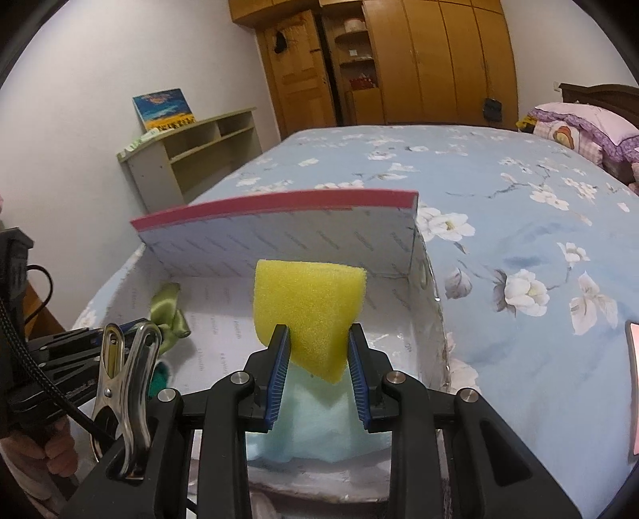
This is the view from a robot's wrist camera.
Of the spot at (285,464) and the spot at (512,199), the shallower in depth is the spot at (285,464).
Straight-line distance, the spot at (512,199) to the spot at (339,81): 3.04 m.
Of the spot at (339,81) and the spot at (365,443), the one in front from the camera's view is the spot at (365,443).
